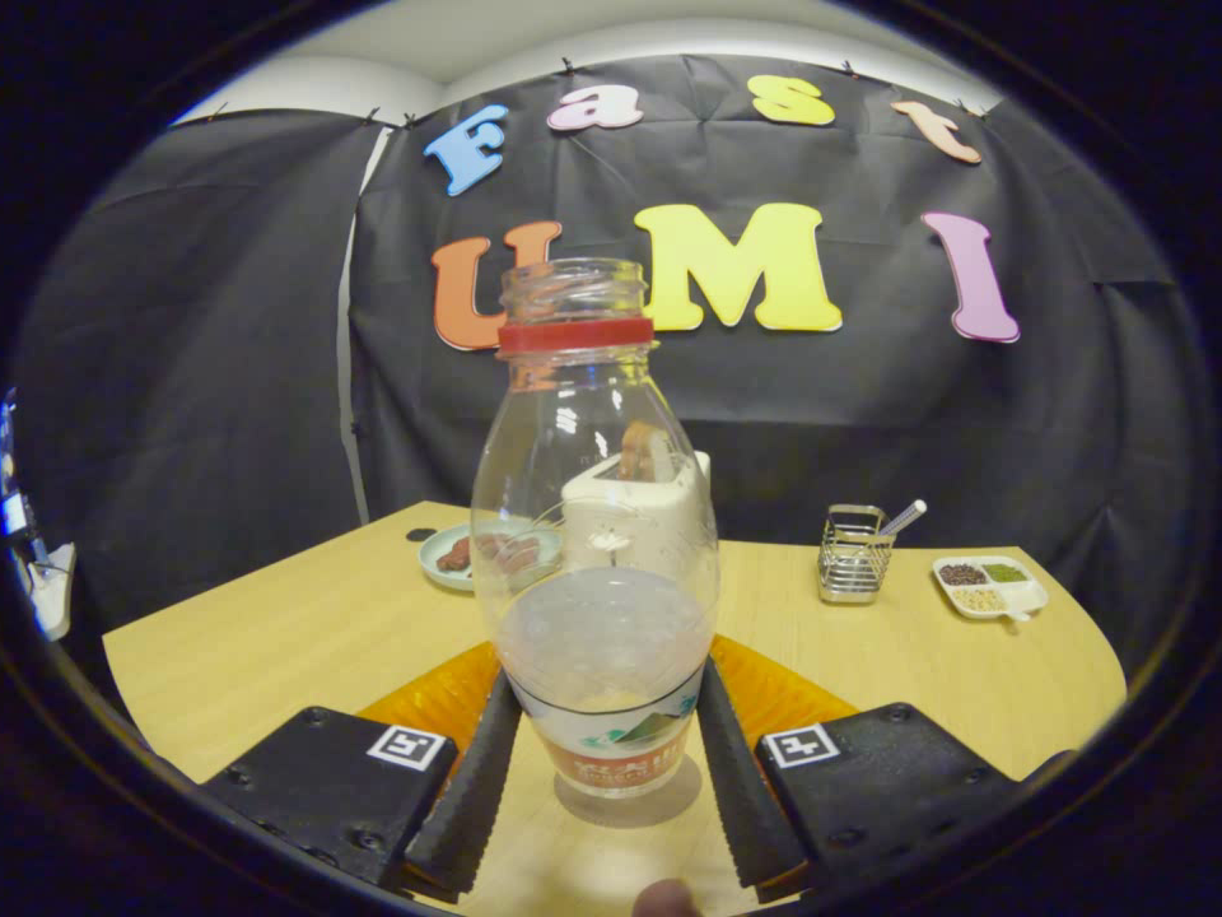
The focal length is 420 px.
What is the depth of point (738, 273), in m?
0.595
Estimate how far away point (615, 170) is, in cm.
63.1
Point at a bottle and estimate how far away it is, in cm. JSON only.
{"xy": [591, 511], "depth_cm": 8.3}
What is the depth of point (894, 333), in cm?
51.3
